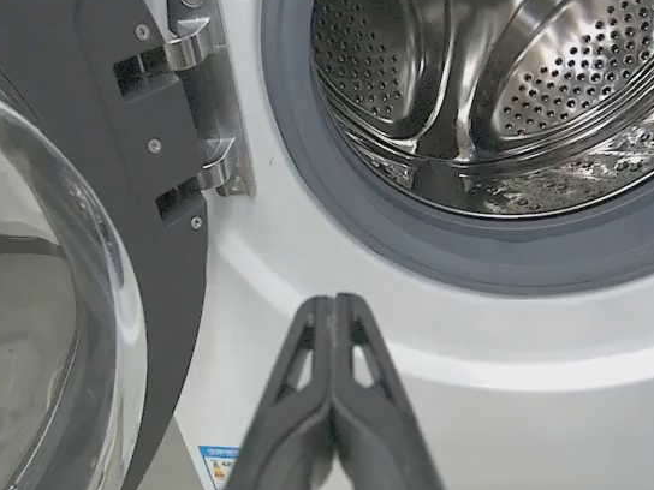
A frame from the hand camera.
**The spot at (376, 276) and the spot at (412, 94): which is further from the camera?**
the spot at (412, 94)

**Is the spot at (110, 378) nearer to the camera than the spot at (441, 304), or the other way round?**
the spot at (110, 378)

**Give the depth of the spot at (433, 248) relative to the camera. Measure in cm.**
42.3 centimeters

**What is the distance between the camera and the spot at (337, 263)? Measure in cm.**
43.4 centimeters

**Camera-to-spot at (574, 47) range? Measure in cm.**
61.6 centimeters

